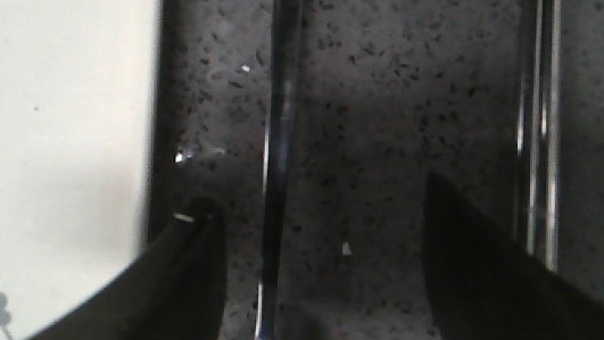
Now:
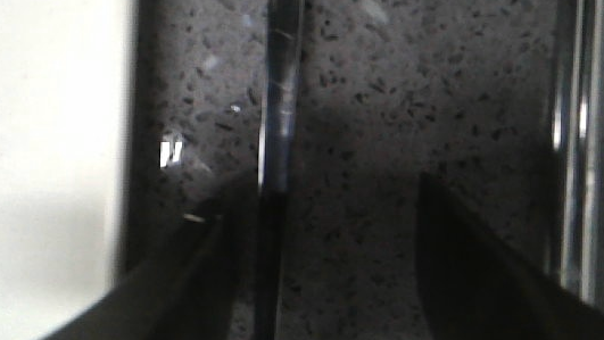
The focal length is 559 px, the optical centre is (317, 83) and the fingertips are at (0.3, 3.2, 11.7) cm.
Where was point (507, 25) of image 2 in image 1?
out of view
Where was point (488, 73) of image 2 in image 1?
[463, 38]
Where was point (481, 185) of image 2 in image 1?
[458, 136]
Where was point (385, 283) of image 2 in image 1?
[375, 224]
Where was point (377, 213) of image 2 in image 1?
[368, 161]
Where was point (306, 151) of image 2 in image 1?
[306, 106]
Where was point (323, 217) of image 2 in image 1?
[321, 164]
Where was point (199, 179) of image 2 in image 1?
[214, 130]
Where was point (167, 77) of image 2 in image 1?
[187, 41]
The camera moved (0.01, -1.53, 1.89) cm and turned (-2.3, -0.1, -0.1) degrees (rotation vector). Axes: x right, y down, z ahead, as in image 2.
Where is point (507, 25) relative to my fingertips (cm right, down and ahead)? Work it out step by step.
Same point in image 1: out of view, so can't triangulate
Estimated depth ≈ 12.5 cm
Right of the camera = (x - centre x) · depth / focal length = (507 - 317) · 12.5 / 559 = 4.2 cm
Down from the camera = (y - centre y) · depth / focal length = (25 - 83) · 12.5 / 559 = -1.3 cm
Offset = (right, down, depth) - fingertips = (4.2, -1.3, 12.5) - (0.3, 3.2, 11.7) = (3.9, -4.5, 0.8) cm
Is that point where the fingertips would close? no
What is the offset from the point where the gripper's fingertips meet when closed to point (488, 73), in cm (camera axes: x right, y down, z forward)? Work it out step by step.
Same point in image 1: (463, 38)
Lens distortion: small
Without the rotation = (463, 38) rotated by (2.3, 0.1, 0.1) degrees = (465, 16)
Shift in y = 16 - 73 = -57 px
Pixels from centre = 16 - 83 = -67 px
Depth = (focal length · move down - pixels from centre · move ahead) / shift = (559 · (-1.53) - (-67) · 1.89) / (-57) = (-855.27 - (-126.63)) / (-57) = -728.64 / (-57) = 12.8 cm
Right of the camera = (x - centre x) · depth / focal length = (488 - 317) · 12.8 / 559 = 3.9 cm
Down from the camera = (y - centre y) · depth / focal length = (73 - 83) · 12.8 / 559 = -0.2 cm
Offset = (right, down, depth) - fingertips = (3.9, -0.2, 12.8) - (0.3, 3.2, 11.7) = (3.6, -3.4, 1.1) cm
Is that point where the fingertips would close? no
